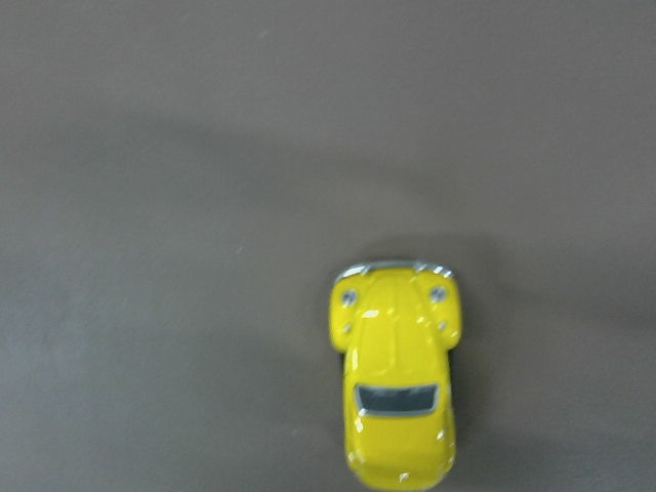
As for point (136, 122) and point (649, 323), the farther away is point (649, 323).
